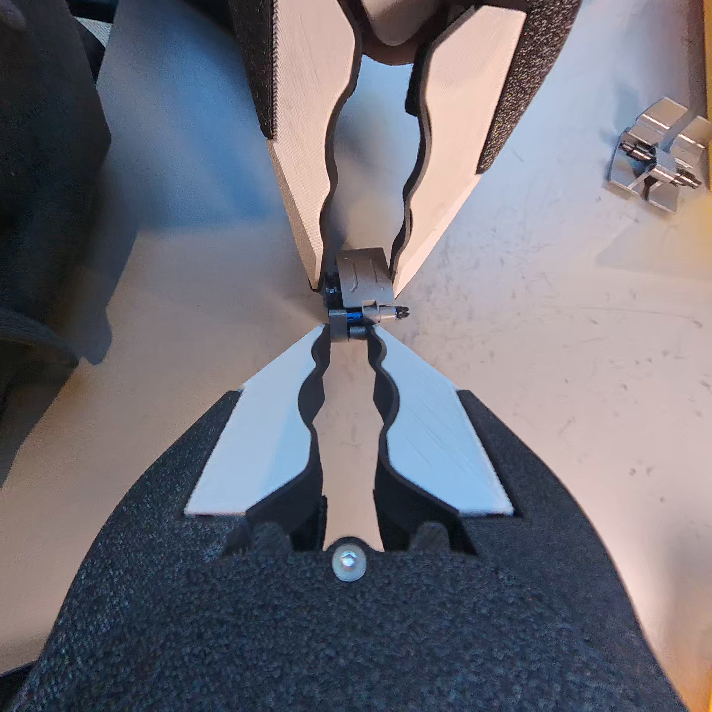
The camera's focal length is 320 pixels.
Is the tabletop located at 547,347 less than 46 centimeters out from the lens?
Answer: Yes
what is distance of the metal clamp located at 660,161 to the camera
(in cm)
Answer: 21.2 centimeters
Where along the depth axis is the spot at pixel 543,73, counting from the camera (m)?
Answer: 0.097 meters
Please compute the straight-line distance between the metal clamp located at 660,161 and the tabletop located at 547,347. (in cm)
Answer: 14.6 centimeters
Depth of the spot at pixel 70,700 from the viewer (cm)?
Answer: 3.8 centimeters
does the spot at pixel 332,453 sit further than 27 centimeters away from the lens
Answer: No
